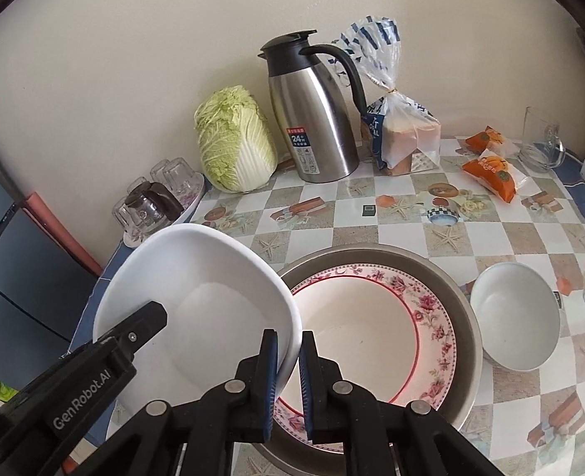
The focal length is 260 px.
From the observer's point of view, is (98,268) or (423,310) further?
(98,268)

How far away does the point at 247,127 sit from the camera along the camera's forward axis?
41.2cm

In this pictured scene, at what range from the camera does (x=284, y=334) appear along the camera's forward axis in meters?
0.115

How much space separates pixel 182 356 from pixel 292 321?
0.094 m

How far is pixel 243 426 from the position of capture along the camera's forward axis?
57 millimetres

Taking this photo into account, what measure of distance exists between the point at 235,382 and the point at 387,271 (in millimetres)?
205

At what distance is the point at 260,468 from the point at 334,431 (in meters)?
0.222

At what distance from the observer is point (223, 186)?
487 millimetres

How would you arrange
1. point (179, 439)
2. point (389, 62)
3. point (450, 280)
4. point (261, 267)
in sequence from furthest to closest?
point (389, 62)
point (450, 280)
point (261, 267)
point (179, 439)

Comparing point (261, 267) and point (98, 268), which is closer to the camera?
point (261, 267)

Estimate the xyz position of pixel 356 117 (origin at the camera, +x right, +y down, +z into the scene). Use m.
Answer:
(0.131, -0.251, 0.472)

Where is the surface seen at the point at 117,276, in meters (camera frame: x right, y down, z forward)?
(-0.100, 0.019, 0.119)

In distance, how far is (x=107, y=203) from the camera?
839mm

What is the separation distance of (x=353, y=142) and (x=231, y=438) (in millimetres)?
476

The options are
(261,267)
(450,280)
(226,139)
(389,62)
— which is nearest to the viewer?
(261,267)

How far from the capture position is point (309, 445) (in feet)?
0.479

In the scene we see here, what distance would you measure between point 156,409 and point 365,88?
469 mm

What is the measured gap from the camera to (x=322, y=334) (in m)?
0.244

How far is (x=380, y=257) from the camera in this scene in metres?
0.254

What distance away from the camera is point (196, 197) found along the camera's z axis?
0.565 metres

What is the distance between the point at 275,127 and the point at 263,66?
0.141 metres

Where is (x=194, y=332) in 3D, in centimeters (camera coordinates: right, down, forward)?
(-6.7, 6.4, 15.7)

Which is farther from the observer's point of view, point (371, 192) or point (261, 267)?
point (371, 192)
